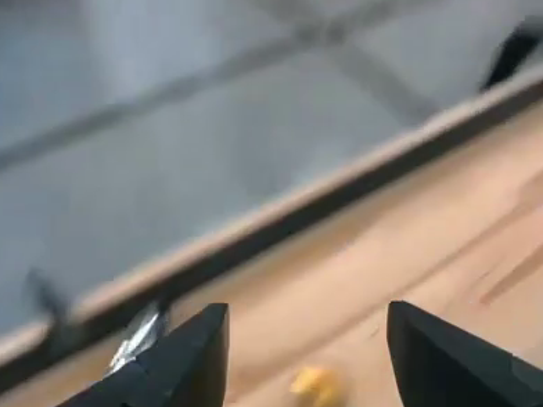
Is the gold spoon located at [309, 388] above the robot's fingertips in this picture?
no
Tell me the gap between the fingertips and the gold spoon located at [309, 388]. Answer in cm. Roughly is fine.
approx. 23 cm
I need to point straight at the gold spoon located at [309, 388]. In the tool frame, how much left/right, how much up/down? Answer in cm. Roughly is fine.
2 cm to the right and 15 cm down
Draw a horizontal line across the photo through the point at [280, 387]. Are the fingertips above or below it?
above
